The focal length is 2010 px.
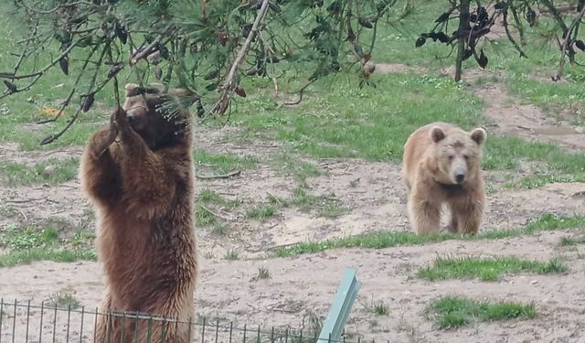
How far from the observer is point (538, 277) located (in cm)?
1669

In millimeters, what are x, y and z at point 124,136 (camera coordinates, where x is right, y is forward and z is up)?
(-1115, 13359, 231)

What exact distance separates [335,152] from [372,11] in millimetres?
20500

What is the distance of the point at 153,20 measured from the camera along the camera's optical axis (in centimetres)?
887

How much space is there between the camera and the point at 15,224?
23297 mm

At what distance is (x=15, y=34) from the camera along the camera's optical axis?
10500mm

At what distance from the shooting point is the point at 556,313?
15.1 metres

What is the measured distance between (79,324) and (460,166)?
7151 millimetres

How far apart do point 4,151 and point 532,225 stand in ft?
35.6

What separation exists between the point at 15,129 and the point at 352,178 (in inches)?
267

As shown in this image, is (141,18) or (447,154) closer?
(141,18)

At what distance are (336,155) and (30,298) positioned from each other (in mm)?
13337

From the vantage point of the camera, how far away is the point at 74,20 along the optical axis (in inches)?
372

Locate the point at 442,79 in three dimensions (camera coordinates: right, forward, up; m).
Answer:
(3.06, 40.91, 1.88)

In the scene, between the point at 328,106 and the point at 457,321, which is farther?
the point at 328,106

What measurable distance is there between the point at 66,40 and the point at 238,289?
26.5 feet

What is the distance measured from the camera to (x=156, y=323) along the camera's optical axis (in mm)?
13555

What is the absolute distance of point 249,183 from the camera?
88.3ft

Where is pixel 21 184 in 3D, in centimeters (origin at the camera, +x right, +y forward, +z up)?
(-350, 2595, -17)

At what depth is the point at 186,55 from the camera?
9.83 meters

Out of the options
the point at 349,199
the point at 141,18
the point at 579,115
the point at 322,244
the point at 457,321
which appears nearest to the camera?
the point at 141,18

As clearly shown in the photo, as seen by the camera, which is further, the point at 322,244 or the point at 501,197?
the point at 501,197

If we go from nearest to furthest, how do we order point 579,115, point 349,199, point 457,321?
point 457,321
point 349,199
point 579,115
